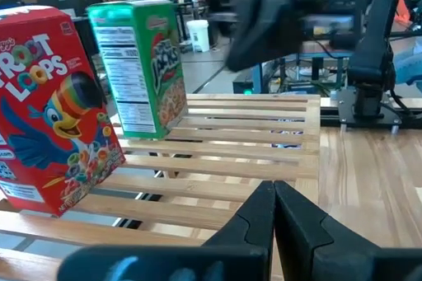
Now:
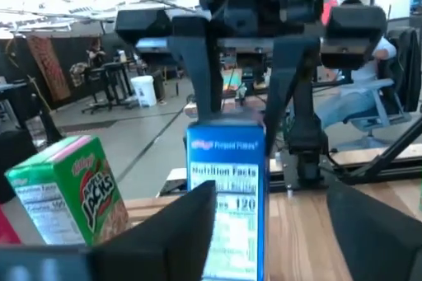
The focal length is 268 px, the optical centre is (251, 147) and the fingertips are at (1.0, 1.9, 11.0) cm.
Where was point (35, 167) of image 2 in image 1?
[116, 6]
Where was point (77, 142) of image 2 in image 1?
[155, 0]
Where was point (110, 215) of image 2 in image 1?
[172, 88]
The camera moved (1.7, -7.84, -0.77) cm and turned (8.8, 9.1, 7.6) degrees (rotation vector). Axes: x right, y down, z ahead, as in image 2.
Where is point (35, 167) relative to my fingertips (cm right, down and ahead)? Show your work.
In image 1: (116, 6)
Lens distortion: small
Corrected for the turn = (116, 6) rotated by (-8.8, -9.1, -7.6) degrees = (53, 66)
Disparity in y = 66 − 167 = -101 px
Pixels from centre = 66 − 147 = -81 px
Depth = (focal length × move down − pixels from centre × move ahead) ÷ disparity = (268 × (-7.84) − (-81) × (-0.77)) ÷ (-101) = (-2101.12 − 62.37) ÷ (-101) = -2163.49 ÷ (-101) = 21.4 cm
Right of the camera ≈ -17.5 cm
Down from the camera ≈ 1.7 cm
From the fingertips = (right, down, depth) − fingertips = (-17.5, 1.7, 21.4) − (1.0, 1.9, 11.0) = (-18.5, -0.2, 10.4) cm
Would closing now pinch that exact spot? no
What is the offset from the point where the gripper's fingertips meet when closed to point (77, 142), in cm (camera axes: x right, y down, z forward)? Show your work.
In image 1: (155, 0)
Lens distortion: small
Corrected for the turn = (155, 0) rotated by (-8.8, -9.1, -7.6) degrees = (96, 57)
Disparity in y = 57 − 142 = -85 px
Pixels from centre = 57 − 147 = -90 px
Depth = (focal length × move down − pixels from centre × move ahead) ÷ disparity = (268 × (-7.84) − (-90) × (-0.77)) ÷ (-85) = (-2101.12 − 69.3) ÷ (-85) = -2170.42 ÷ (-85) = 25.5 cm
Right of the camera ≈ -16.7 cm
Down from the camera ≈ -0.4 cm
From the fingertips = (right, down, depth) − fingertips = (-16.7, -0.4, 25.5) − (1.0, 1.9, 11.0) = (-17.7, -2.3, 14.5) cm
Would closing now pinch that exact spot? no
